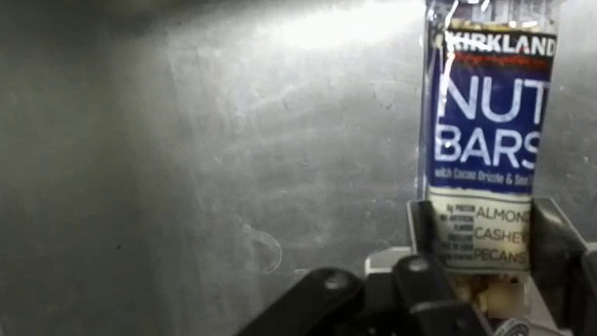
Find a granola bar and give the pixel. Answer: (490,111)
